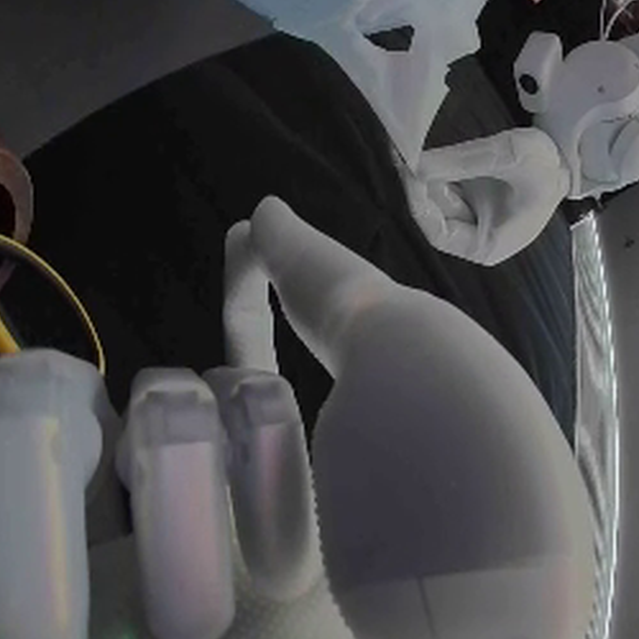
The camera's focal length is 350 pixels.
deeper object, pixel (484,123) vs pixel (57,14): pixel (484,123)
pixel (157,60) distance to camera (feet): 0.8
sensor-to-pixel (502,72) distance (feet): 6.0
